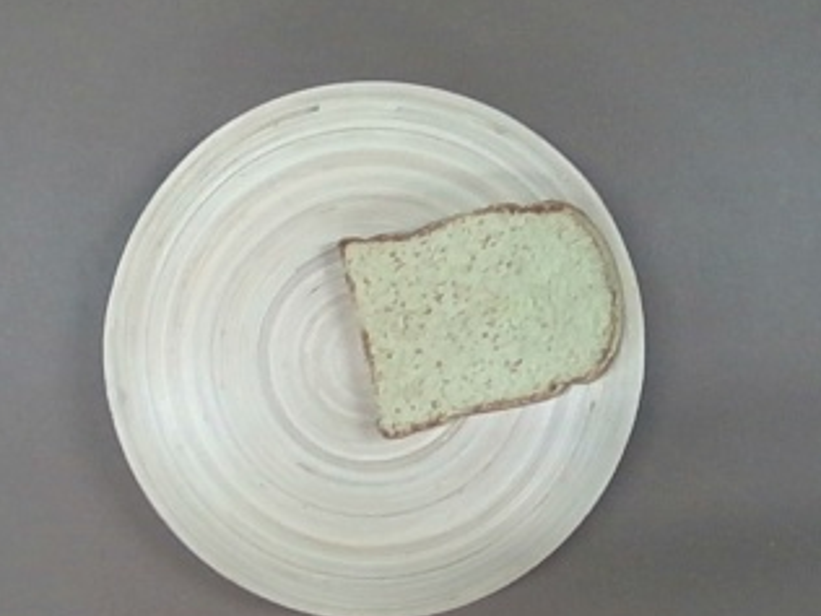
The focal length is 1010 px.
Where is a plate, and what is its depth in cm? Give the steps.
Pixel: (232, 344)
Endpoints: (105, 352), (643, 352)
Size in pixels = 643 − 105 = 538 px
Physical size ≈ 29.8 cm
Depth = focal length × physical size / size in pixels = 1010 × 29.8 / 538 = 55.9 cm
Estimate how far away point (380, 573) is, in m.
0.589
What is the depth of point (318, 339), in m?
0.593
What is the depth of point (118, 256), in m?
0.605
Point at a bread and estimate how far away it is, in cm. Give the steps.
Pixel: (492, 305)
Endpoints: (365, 340), (618, 281)
Size in pixels = √((618 − 365)² + (340 − 281)²) = 260 px
Physical size ≈ 14.0 cm
Depth = focal length × physical size / size in pixels = 1010 × 14.0 / 260 = 54.4 cm
